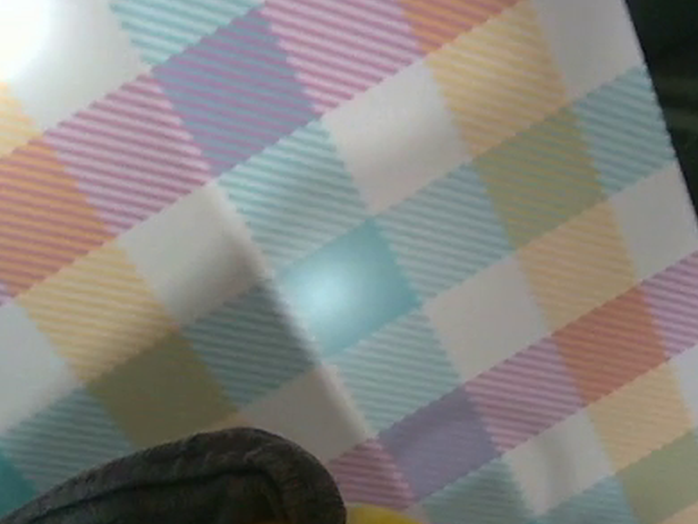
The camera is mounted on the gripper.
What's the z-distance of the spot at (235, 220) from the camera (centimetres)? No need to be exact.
53 centimetres.

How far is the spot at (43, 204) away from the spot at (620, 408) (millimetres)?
526 millimetres.

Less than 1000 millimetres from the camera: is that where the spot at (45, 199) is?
Yes.

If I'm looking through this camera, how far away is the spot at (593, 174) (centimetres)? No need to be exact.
57 centimetres.

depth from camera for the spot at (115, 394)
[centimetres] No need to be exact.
55 centimetres.

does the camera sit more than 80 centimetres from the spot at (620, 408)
No.

